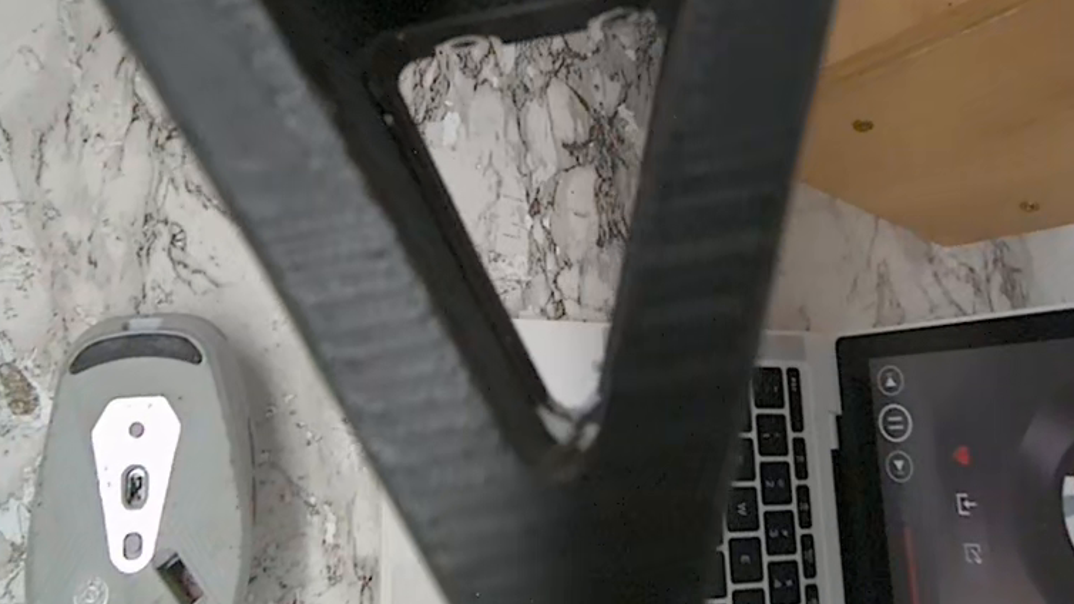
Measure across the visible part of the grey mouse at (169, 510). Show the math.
True size ≈ 6.3 cm
Edge pixels: (31, 505), (249, 514)
Apparent size = √((249 − 31)² + (514 − 505)²) = 218 px
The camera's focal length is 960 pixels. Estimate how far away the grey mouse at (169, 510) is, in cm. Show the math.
Depth = focal length × true size / apparent size = 960 × 6.3 / 218 = 27.7 cm
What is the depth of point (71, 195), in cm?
33.4
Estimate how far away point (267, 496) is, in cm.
33.8
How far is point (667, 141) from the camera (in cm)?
6.6
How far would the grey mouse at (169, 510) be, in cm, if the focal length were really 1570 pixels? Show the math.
Depth = focal length × true size / apparent size = 1570 × 6.3 / 218 = 45.4 cm
